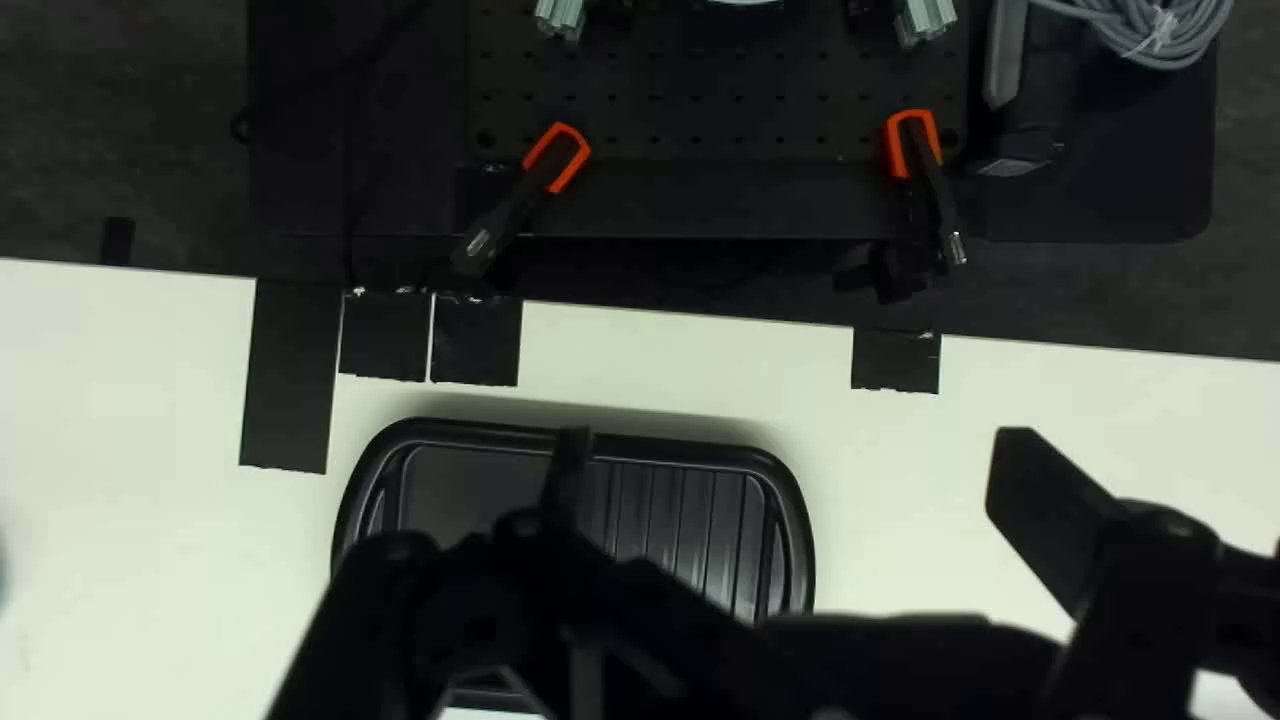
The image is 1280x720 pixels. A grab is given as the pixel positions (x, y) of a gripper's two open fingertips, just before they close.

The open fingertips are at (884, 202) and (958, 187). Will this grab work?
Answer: Yes

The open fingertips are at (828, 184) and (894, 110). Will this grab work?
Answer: No

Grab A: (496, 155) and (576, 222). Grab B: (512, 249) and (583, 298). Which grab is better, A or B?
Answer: A

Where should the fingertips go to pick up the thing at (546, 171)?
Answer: [[496, 184], [548, 226]]

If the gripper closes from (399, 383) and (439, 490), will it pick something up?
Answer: Yes

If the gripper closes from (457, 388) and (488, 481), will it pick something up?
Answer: Yes

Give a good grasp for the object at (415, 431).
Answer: [[407, 396], [437, 470]]

